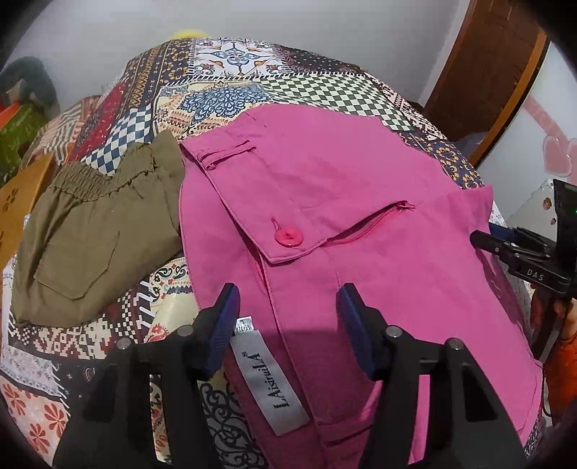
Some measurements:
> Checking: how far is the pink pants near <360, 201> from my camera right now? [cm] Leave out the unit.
16.0
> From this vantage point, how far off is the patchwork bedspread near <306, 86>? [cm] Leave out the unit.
35.1
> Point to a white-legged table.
no white-legged table in this image
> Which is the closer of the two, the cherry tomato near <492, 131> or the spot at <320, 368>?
not found
